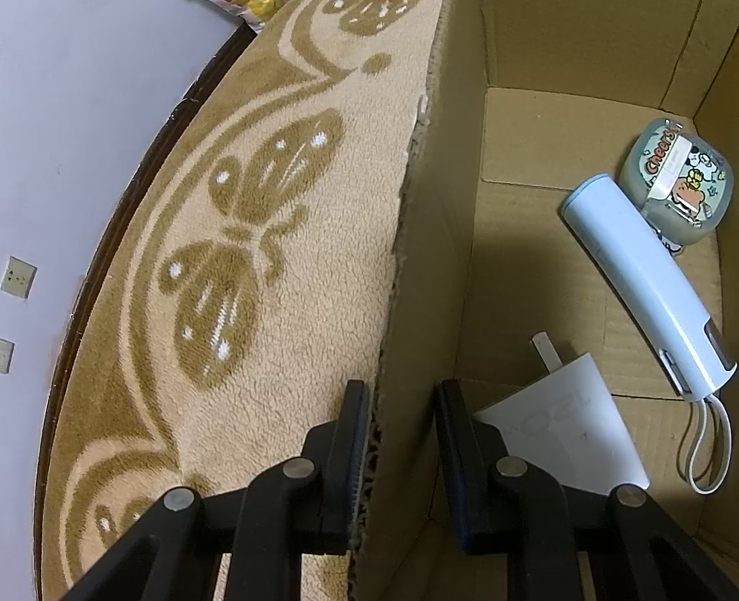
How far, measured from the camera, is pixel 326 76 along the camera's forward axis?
271 mm

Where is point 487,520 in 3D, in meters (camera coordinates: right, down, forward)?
(0.022, 0.043, 0.066)

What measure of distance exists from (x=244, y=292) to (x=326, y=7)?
301 millimetres

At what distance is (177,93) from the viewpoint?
92.4 cm

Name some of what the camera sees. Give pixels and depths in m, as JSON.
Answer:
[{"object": "white flat charger-like block", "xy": [565, 429], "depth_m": 0.125}, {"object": "rounded grey-green case", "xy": [678, 181], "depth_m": 0.131}, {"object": "beige rug", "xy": [279, 231], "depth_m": 0.235}]

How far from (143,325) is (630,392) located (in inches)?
12.09

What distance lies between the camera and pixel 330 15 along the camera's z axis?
1.007ft

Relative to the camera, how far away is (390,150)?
223 mm

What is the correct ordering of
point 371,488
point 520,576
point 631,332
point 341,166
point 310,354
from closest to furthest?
point 520,576, point 371,488, point 631,332, point 310,354, point 341,166

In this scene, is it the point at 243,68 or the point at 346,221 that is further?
the point at 243,68

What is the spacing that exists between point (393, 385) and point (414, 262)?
0.087 ft

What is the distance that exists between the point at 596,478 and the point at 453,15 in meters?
0.17

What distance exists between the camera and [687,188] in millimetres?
129

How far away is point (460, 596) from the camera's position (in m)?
0.14

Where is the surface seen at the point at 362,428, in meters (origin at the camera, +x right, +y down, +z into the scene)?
(-0.002, 0.032, 0.095)

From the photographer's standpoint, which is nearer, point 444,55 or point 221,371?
point 444,55

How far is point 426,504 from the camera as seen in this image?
138 millimetres

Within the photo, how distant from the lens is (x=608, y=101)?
17.9 cm
